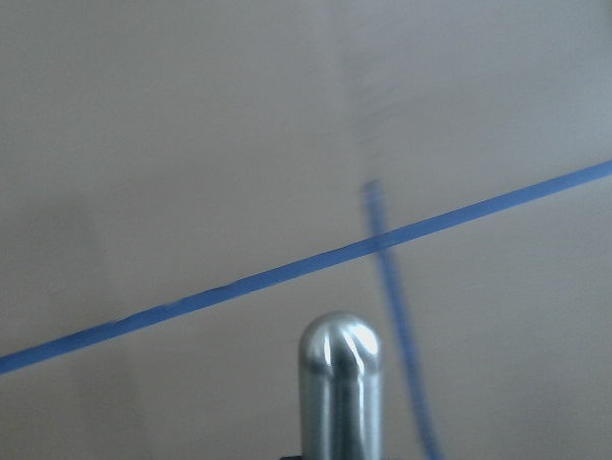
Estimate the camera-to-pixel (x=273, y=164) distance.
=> Somewhere near 30.2 centimeters.
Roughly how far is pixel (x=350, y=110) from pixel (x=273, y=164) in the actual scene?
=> approx 6.3 centimeters
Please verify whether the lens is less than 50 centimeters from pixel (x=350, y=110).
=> Yep.
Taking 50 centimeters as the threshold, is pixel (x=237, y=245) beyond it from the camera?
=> Nope.
